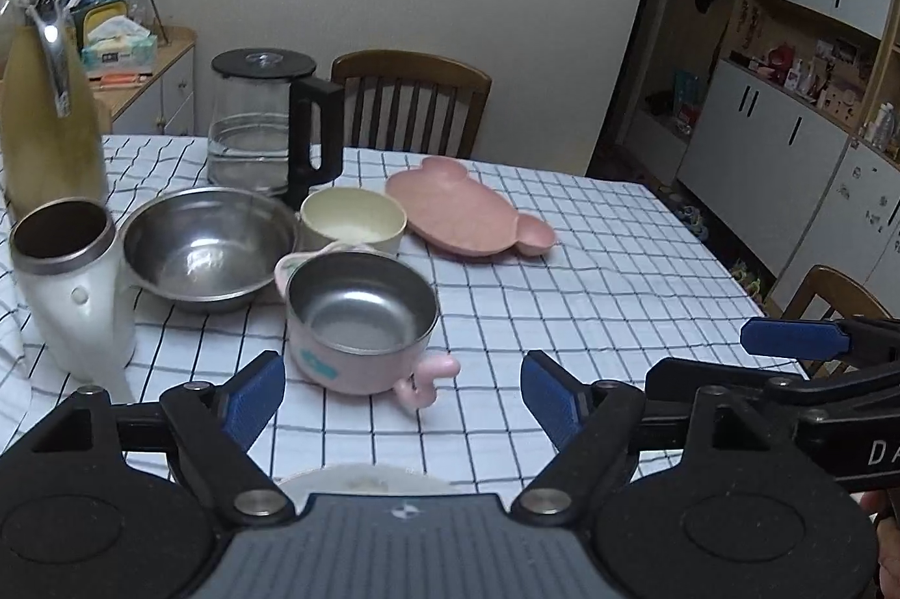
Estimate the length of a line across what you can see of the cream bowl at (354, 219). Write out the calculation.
Real size ≈ 11.7 cm
Edges: (299, 217), (406, 223)
Size in pixels = √((406 − 299)² + (223 − 217)²) = 107 px
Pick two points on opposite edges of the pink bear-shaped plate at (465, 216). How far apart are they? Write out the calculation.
Real size ≈ 20.2 cm
Edges: (399, 171), (519, 255)
Size in pixels = √((519 − 399)² + (255 − 171)²) = 146 px
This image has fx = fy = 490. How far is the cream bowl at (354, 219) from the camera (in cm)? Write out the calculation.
Distance = focal length × real size ÷ size in pixels = 490 × 11.7 ÷ 107 = 53.6 cm
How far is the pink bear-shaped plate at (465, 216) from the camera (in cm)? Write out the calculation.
Distance = focal length × real size ÷ size in pixels = 490 × 20.2 ÷ 146 = 67.8 cm
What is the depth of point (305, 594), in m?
0.043
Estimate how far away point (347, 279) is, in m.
0.442
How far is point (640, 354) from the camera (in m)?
0.491
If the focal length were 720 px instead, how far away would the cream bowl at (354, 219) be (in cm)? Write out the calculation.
Distance = focal length × real size ÷ size in pixels = 720 × 11.7 ÷ 107 = 78.7 cm
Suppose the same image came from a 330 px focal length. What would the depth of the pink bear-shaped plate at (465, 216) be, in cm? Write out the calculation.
Distance = focal length × real size ÷ size in pixels = 330 × 20.2 ÷ 146 = 45.7 cm
